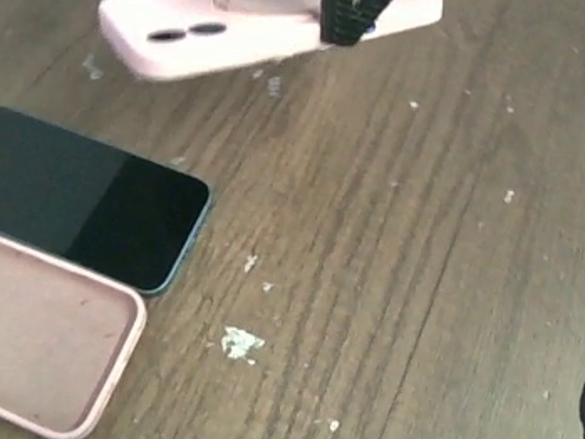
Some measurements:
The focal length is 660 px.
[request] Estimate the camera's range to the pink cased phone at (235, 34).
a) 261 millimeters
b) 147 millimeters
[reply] a
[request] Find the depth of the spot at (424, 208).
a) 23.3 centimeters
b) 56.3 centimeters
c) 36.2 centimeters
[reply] c
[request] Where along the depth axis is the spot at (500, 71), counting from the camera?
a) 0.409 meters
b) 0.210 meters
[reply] a
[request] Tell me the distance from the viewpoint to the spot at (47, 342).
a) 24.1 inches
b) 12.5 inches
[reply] b
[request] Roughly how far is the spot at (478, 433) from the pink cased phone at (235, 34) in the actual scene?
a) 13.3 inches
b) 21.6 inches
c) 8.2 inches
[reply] c
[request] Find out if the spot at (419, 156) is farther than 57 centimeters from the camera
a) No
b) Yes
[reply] a
